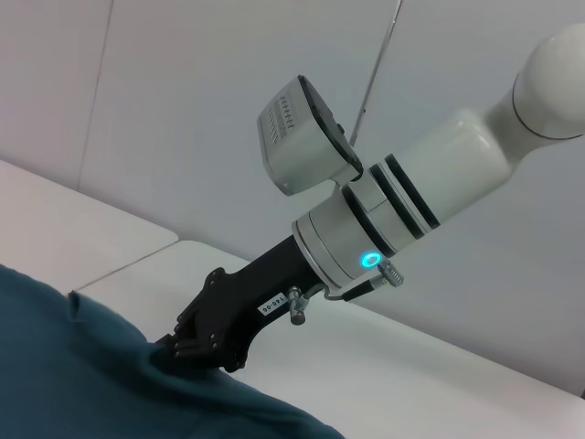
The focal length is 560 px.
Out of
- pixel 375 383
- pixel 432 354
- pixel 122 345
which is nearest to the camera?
pixel 122 345

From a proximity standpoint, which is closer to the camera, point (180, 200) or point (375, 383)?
point (375, 383)

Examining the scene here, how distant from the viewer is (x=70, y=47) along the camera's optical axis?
2.691ft

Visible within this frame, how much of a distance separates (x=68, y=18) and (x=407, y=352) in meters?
0.658

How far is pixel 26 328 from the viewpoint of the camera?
1.623 ft

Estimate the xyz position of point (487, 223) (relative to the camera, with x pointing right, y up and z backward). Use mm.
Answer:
(253, -1, -705)

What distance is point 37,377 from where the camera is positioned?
0.437 metres

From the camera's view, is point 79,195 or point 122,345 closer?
point 122,345

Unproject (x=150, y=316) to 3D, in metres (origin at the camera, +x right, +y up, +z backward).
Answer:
(-0.142, -0.098, -0.585)

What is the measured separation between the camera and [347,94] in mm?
717

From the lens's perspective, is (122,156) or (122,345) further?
(122,156)

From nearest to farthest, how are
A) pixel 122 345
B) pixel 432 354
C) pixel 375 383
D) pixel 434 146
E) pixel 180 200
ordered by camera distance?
pixel 434 146, pixel 122 345, pixel 375 383, pixel 432 354, pixel 180 200

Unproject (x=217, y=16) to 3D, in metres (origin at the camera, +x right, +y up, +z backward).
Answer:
(-0.092, 0.275, -0.745)

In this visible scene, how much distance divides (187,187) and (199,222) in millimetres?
55

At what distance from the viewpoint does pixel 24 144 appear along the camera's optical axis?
88.6 centimetres

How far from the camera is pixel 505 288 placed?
71.7 cm

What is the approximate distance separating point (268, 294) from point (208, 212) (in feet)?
1.257

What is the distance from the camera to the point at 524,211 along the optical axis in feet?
2.263

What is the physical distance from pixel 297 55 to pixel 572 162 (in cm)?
35.9

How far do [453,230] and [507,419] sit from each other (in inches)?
9.21

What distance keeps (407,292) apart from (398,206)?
1.222ft

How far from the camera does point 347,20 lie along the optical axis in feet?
2.282

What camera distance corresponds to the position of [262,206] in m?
0.788
